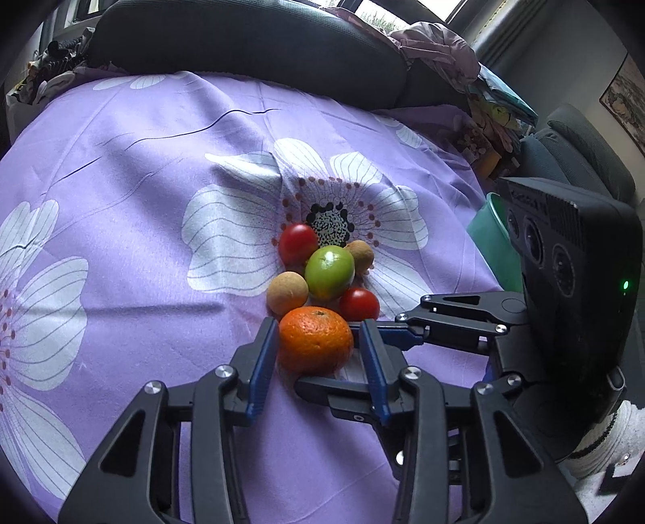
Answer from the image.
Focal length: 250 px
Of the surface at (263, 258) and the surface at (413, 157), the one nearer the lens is the surface at (263, 258).
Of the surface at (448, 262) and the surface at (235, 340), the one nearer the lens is the surface at (235, 340).
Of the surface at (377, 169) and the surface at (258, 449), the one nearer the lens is the surface at (258, 449).
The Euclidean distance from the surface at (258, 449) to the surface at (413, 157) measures 46.9 centimeters.
